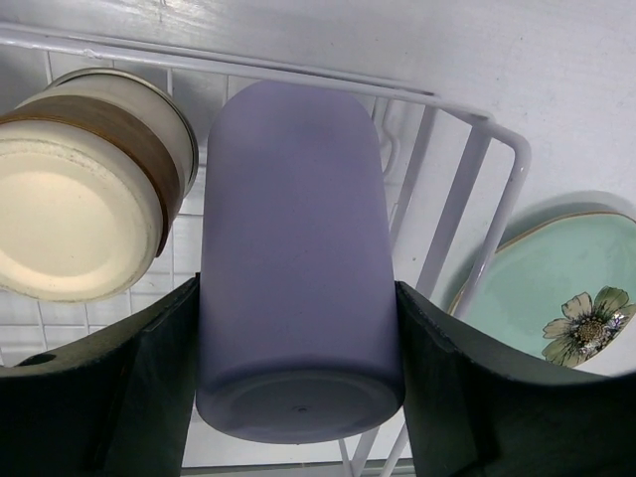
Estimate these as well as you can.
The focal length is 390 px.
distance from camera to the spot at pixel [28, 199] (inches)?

4.6

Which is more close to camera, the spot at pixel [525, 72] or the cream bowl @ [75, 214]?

cream bowl @ [75, 214]

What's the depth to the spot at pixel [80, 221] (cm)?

12.2

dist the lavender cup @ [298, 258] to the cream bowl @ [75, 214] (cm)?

7.2

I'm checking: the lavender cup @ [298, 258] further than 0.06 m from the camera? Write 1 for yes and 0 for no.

1

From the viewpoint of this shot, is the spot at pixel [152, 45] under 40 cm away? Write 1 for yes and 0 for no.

1

